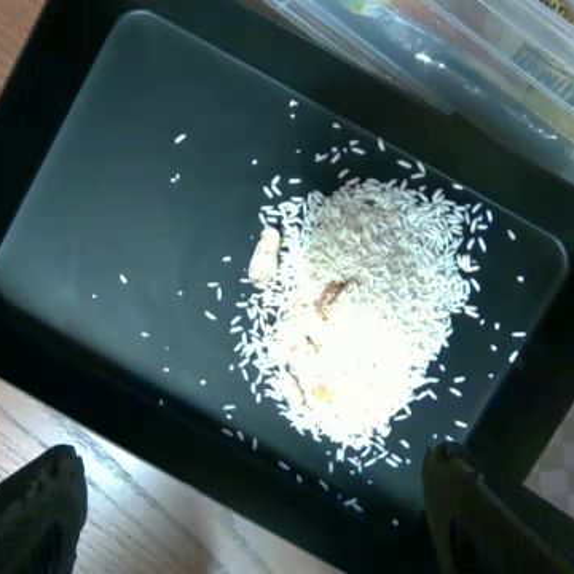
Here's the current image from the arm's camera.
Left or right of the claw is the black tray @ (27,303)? I'm going with left.
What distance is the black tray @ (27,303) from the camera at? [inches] That's 10.2 inches.
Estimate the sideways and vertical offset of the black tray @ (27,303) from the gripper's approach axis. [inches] Move 4.4 inches left and 1.9 inches down.
